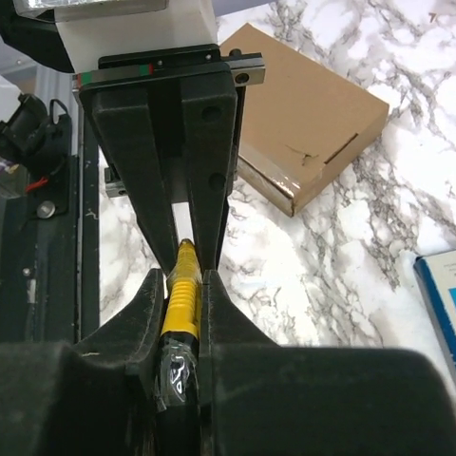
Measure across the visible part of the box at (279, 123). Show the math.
Physical span ≈ 19.2 cm
Opposite edges: (246, 180), (316, 63)
Span in pixels = sqrt((316 - 246)^2 + (180 - 63)^2) = 136 px
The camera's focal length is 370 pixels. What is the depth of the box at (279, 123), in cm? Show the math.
Depth = focal length * physical span / span in pixels = 370 * 19.2 / 136 = 52.2 cm
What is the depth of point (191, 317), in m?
0.105
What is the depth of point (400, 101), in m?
0.543
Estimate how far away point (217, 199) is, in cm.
17.1
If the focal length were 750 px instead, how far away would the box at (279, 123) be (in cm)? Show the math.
Depth = focal length * physical span / span in pixels = 750 * 19.2 / 136 = 105.9 cm
